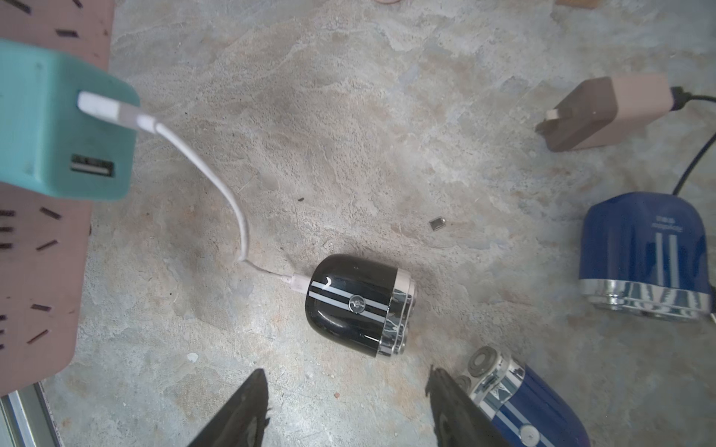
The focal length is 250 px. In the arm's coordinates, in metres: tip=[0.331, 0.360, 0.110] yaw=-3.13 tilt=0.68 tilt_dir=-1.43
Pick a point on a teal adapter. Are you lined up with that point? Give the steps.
Teal adapter: at (65, 154)
Going straight down, the gripper lands at: (359, 346)
Gap right in the image ≈ -0.099 m
Gap up in the image ≈ 0.075 m
Image right, in the arm's axes = (cos(yaw), sin(yaw)) = (cos(-3.13), sin(-3.13)) = (-1.000, -0.012)
Image up, in the arm's axes = (-sin(yaw), cos(yaw)) = (0.012, -1.000)
Move = gap right * image right + gap up * image up = -0.099 * (-1.000, -0.012) + 0.075 * (0.012, -1.000) = (0.100, -0.074) m
Goal = tip + move = (0.331, 0.360) + (0.100, -0.074) = (0.431, 0.286) m
Length of the move = sqrt(0.100^2 + (-0.074)^2) = 0.124 m
Lined up (within 0.02 m)? 0.124 >= 0.02, so no
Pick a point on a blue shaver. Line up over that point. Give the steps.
Blue shaver: at (642, 266)
Going straight down, the gripper lands at: (359, 346)
Gap right in the image ≈ 0.161 m
Gap up in the image ≈ 0.045 m
Image right, in the arm's axes = (cos(yaw), sin(yaw)) = (cos(-3.13), sin(-3.13)) = (-1.000, -0.012)
Image up, in the arm's axes = (-sin(yaw), cos(yaw)) = (0.012, -1.000)
Move = gap right * image right + gap up * image up = 0.161 * (-1.000, -0.012) + 0.045 * (0.012, -1.000) = (-0.160, -0.047) m
Goal = tip + move = (0.331, 0.360) + (-0.160, -0.047) = (0.171, 0.313) m
Length of the move = sqrt((-0.160)^2 + (-0.047)^2) = 0.167 m
Lined up already (within 0.02 m)? 0.167 >= 0.02, so no
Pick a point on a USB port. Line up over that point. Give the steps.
USB port: at (85, 165)
Going straight down, the gripper lands at: (359, 346)
Gap right in the image ≈ -0.099 m
Gap up in the image ≈ 0.075 m
Image right, in the arm's axes = (cos(yaw), sin(yaw)) = (cos(-3.13), sin(-3.13)) = (-1.000, -0.012)
Image up, in the arm's axes = (-sin(yaw), cos(yaw)) = (0.012, -1.000)
Move = gap right * image right + gap up * image up = -0.099 * (-1.000, -0.012) + 0.075 * (0.012, -1.000) = (0.100, -0.074) m
Goal = tip + move = (0.331, 0.360) + (0.100, -0.074) = (0.431, 0.286) m
Length of the move = sqrt(0.100^2 + (-0.074)^2) = 0.124 m
Lined up already (within 0.02 m)? 0.124 >= 0.02, so no
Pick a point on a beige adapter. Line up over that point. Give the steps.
Beige adapter: at (610, 106)
Going straight down, the gripper lands at: (359, 346)
Gap right in the image ≈ 0.151 m
Gap up in the image ≈ 0.131 m
Image right, in the arm's axes = (cos(yaw), sin(yaw)) = (cos(-3.13), sin(-3.13)) = (-1.000, -0.012)
Image up, in the arm's axes = (-sin(yaw), cos(yaw)) = (0.012, -1.000)
Move = gap right * image right + gap up * image up = 0.151 * (-1.000, -0.012) + 0.131 * (0.012, -1.000) = (-0.149, -0.133) m
Goal = tip + move = (0.331, 0.360) + (-0.149, -0.133) = (0.182, 0.227) m
Length of the move = sqrt((-0.149)^2 + (-0.133)^2) = 0.200 m
Lined up already (within 0.02 m)? 0.200 >= 0.02, so no
